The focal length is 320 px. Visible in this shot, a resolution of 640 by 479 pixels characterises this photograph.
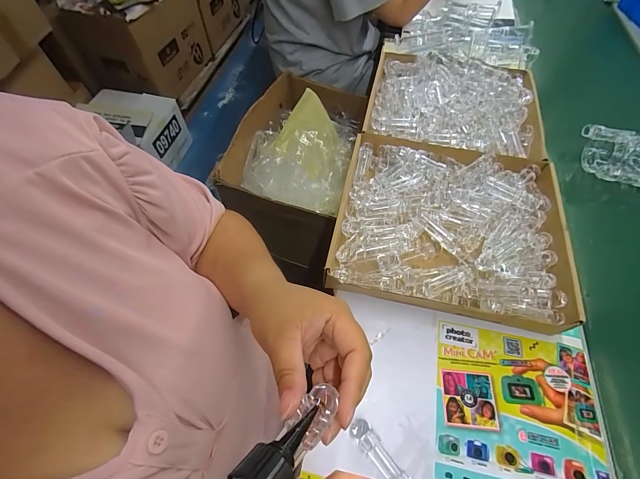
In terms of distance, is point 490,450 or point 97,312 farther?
point 490,450

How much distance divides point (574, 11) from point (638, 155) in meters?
0.872

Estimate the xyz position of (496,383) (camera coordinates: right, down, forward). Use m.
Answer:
(0.216, 0.178, 0.387)

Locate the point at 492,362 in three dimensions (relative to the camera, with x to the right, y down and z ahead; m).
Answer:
(0.218, 0.156, 0.400)

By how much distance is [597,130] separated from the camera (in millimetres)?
582

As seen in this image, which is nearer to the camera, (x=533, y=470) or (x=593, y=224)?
(x=533, y=470)

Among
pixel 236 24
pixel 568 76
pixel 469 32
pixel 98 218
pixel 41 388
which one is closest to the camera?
pixel 41 388

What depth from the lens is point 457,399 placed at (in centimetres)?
38.0

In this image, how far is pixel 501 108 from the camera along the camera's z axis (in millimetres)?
594

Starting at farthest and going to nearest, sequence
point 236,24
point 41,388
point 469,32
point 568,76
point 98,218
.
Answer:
point 236,24
point 568,76
point 469,32
point 98,218
point 41,388

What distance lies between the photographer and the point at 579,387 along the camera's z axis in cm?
38.2

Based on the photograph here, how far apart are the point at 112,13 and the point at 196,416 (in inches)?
66.41

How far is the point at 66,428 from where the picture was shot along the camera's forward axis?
0.664 feet

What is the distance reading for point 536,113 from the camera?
23.09 inches

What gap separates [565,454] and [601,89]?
4.209 feet

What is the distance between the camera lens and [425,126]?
1.785 ft

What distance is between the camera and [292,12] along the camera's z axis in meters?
0.824

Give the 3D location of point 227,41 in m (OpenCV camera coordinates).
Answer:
(-0.597, -1.279, 2.033)

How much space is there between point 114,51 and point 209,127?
51.9cm

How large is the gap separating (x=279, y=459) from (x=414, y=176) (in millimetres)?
424

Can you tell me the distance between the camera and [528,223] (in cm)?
45.6

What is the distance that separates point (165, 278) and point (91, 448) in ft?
0.402

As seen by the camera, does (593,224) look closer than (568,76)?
Yes
